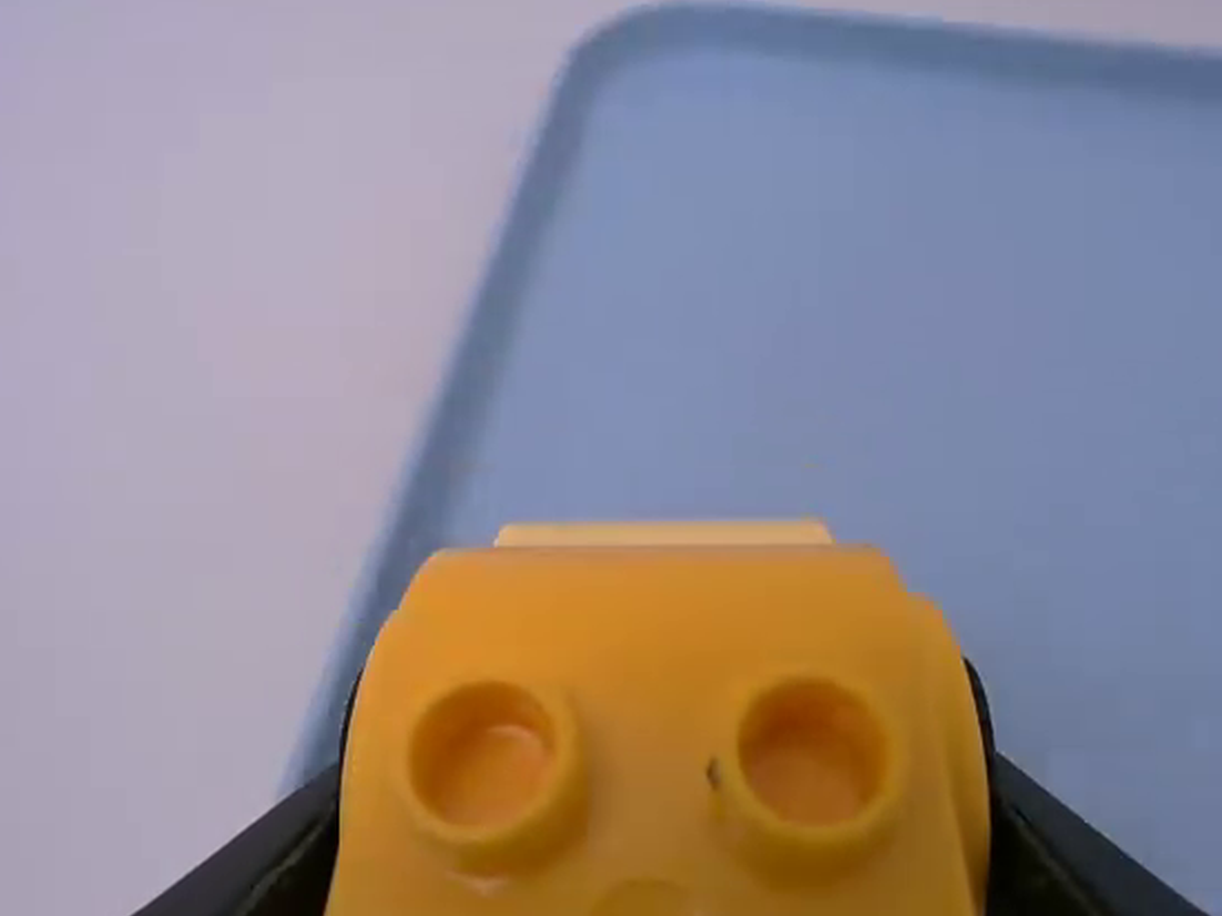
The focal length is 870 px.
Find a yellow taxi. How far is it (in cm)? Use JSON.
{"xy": [648, 821], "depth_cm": 6.6}
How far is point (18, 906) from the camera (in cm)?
13.1
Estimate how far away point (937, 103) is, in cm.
22.9
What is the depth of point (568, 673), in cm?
7.3
